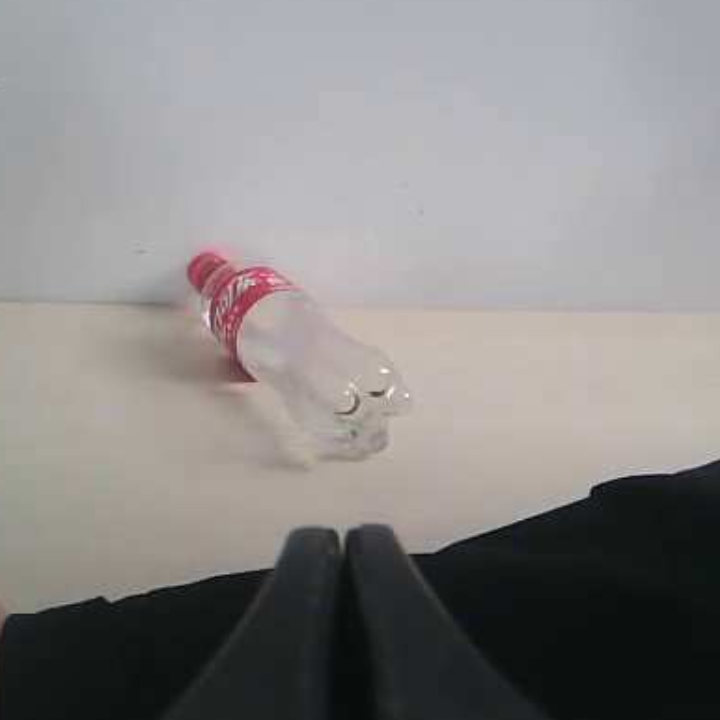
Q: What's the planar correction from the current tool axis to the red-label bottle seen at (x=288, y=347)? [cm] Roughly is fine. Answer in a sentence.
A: Move the gripper 2 cm to the left and 13 cm down.
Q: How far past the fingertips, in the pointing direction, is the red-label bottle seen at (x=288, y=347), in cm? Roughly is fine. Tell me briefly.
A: Approximately 42 cm.
